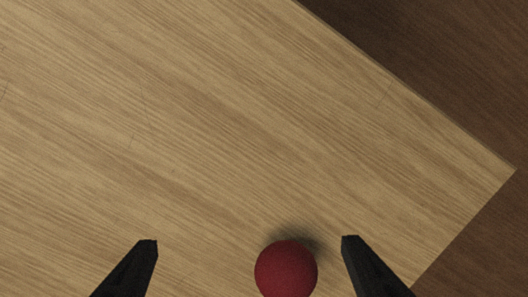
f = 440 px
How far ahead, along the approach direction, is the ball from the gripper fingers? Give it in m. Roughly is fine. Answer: 0.14 metres or so.
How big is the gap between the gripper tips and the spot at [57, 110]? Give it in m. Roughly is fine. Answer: My estimate: 0.21 metres.
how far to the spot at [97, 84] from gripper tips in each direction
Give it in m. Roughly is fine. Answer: The move is 0.09 metres left, 0.01 metres up and 0.17 metres forward.
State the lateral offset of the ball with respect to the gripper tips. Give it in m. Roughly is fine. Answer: About 0.02 metres right.
